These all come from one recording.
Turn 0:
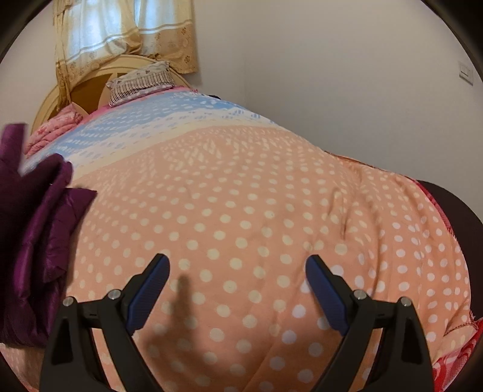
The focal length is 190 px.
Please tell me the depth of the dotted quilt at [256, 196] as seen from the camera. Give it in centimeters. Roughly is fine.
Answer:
The dotted quilt at [256, 196] sits about 19 centimetres away.
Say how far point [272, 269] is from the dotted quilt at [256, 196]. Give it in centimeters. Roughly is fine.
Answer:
~9 centimetres
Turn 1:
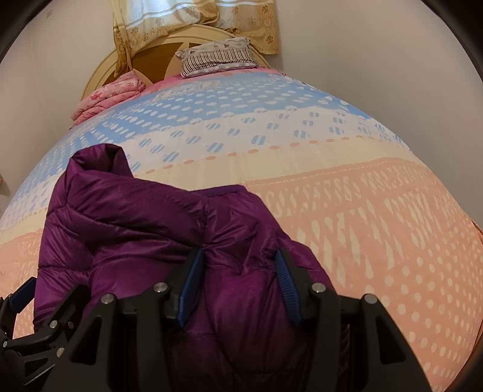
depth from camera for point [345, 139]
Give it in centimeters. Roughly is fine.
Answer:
I'd say 26 centimetres.
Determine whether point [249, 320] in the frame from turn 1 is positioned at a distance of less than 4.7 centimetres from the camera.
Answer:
no
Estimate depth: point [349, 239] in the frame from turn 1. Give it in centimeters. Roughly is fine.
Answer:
14 centimetres or so.
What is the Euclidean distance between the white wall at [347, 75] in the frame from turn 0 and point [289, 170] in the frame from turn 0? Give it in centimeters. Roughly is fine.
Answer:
It's about 103 centimetres.
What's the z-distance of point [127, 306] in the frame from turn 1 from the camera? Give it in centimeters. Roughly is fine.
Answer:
It's roughly 6 centimetres from the lens.
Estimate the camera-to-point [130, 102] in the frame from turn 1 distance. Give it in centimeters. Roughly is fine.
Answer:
Point [130, 102] in the frame from turn 1 sits about 78 centimetres away.
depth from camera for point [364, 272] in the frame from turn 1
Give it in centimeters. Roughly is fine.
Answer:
The depth is 12 centimetres.
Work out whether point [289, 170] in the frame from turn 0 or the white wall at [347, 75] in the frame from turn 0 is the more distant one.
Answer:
I think the white wall at [347, 75] in the frame from turn 0.
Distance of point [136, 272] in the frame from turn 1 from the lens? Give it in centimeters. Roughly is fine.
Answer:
About 10 centimetres.
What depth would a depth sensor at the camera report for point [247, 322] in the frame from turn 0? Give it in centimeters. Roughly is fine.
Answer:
Around 10 centimetres.
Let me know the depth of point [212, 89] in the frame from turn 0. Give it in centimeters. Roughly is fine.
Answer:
Approximately 164 centimetres.
